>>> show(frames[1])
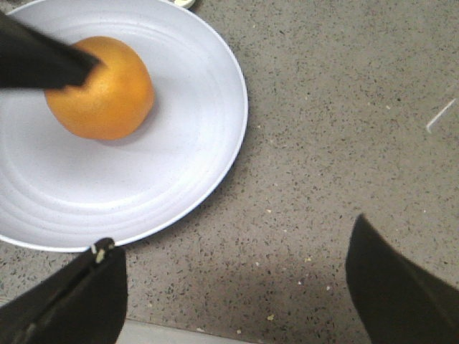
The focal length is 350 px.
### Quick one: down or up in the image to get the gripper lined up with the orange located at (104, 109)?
up

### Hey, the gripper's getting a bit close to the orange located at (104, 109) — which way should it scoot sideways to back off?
right

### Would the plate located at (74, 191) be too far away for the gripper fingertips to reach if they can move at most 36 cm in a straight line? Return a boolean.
false

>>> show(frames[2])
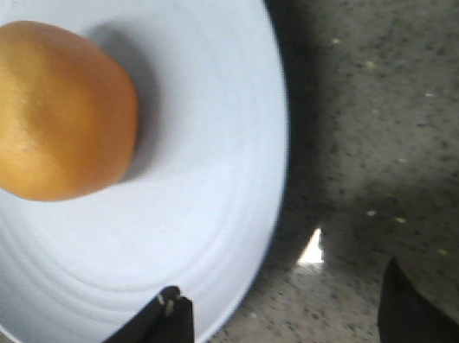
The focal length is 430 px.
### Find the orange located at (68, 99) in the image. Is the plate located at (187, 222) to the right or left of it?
right

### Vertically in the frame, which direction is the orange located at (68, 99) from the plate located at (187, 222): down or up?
up

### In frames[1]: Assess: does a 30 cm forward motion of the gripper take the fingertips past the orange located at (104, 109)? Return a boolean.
true

